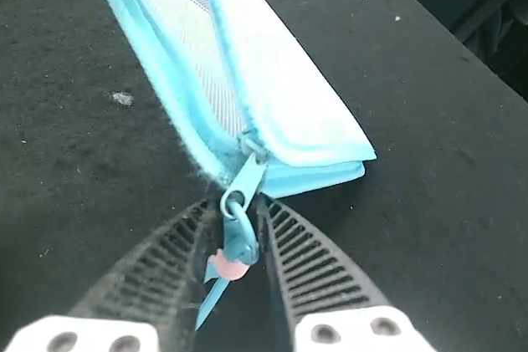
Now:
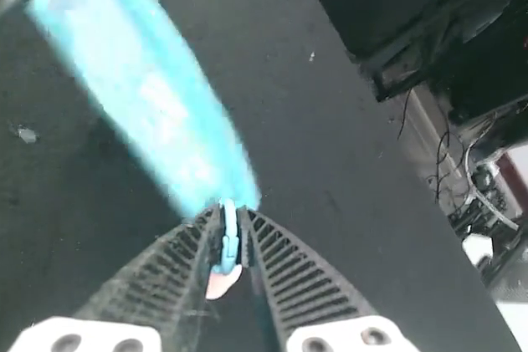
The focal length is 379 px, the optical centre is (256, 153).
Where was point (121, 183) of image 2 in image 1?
hidden
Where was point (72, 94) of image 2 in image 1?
hidden
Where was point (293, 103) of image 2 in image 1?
[391, 64]
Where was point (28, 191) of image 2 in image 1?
[128, 153]
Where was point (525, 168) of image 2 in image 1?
out of view
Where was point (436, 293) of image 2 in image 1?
out of view
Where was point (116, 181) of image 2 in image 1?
hidden
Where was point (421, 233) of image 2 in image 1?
out of view
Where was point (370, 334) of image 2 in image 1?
on the gripper
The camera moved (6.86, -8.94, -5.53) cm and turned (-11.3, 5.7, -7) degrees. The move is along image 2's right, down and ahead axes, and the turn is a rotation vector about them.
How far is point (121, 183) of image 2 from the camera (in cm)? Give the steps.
Same point in image 1: hidden, so can't triangulate
Depth by eye ≈ 32.2 cm
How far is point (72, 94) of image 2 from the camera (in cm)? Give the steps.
Same point in image 1: hidden, so can't triangulate
Depth by eye ≈ 32.7 cm
